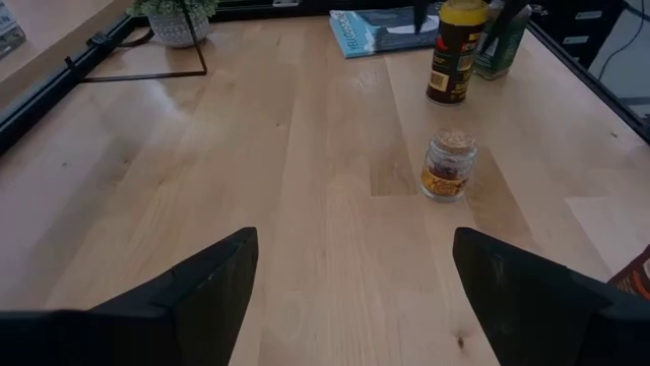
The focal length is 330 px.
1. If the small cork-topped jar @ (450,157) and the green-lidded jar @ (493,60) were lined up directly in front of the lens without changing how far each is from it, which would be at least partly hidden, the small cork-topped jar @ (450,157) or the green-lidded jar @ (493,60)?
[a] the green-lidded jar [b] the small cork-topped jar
[a] the green-lidded jar
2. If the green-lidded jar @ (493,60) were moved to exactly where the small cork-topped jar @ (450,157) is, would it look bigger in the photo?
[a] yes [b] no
[a] yes
